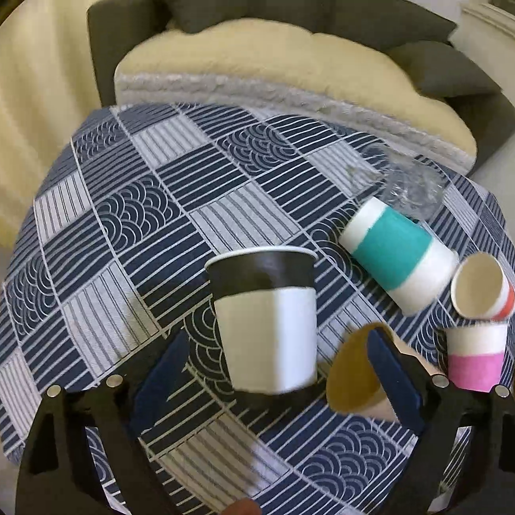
- the black-and-white cup located at column 262, row 288 measured width: 6 centimetres
- direct distance the pink cup located at column 475, row 347–the brown cup located at column 354, row 390: 13 centimetres
